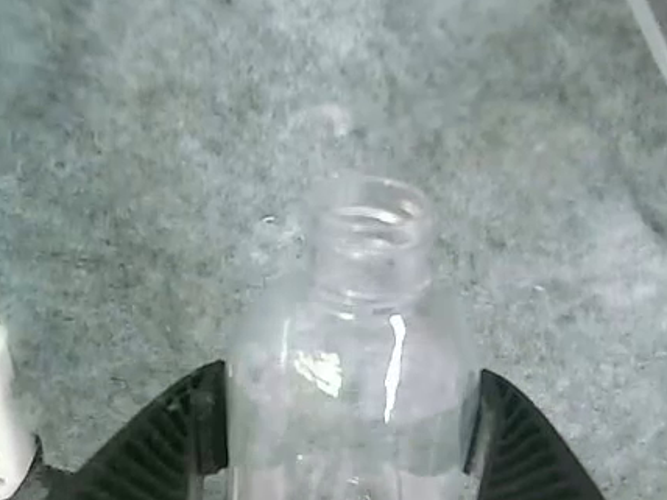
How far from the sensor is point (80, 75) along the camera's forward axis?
167 millimetres

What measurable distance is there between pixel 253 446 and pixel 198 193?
7.8 centimetres

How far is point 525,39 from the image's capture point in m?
0.166

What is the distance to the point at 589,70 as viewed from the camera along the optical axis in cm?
17.0

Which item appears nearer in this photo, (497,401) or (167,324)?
(497,401)

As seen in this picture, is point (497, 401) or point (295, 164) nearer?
point (497, 401)

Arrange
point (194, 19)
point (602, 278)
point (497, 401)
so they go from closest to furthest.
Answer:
1. point (497, 401)
2. point (194, 19)
3. point (602, 278)

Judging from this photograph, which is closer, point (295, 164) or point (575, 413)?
point (295, 164)

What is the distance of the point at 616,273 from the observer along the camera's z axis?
199 mm

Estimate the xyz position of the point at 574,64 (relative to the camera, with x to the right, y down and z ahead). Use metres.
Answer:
(0.058, -0.044, 0.170)

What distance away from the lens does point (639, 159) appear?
182 mm

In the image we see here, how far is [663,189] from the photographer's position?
0.187 metres

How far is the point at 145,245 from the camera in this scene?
190 millimetres

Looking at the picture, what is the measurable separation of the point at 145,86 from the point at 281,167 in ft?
0.122

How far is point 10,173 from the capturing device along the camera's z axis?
17.9 cm

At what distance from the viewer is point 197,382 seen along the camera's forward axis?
12.7cm

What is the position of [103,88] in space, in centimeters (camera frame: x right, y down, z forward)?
(-5.4, -3.8, 16.9)

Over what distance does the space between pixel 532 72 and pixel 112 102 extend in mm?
100

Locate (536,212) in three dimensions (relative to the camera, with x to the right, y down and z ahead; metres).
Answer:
(0.055, -0.010, 0.189)

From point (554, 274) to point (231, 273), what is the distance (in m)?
0.091

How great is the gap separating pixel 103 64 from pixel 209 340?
82mm

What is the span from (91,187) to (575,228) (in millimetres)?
129

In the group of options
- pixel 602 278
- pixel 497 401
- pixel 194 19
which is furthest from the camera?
pixel 602 278
